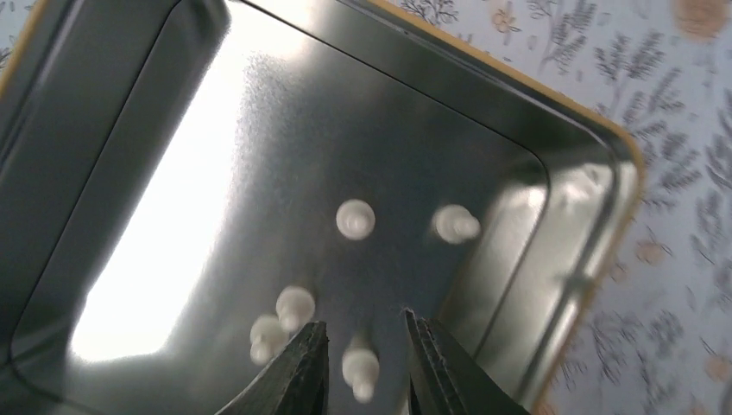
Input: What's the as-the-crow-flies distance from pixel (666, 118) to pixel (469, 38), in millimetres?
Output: approximately 103 millimeters
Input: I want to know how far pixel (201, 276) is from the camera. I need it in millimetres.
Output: approximately 155 millimeters
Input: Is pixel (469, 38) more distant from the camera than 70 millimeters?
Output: yes
